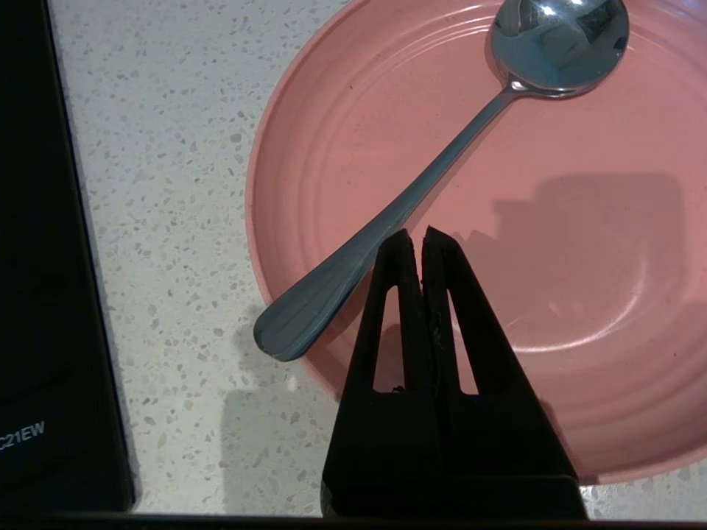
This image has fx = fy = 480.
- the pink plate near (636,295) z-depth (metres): 0.170
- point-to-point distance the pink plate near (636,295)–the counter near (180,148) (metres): 0.199
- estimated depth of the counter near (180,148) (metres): 0.222
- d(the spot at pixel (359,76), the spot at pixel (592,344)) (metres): 0.143
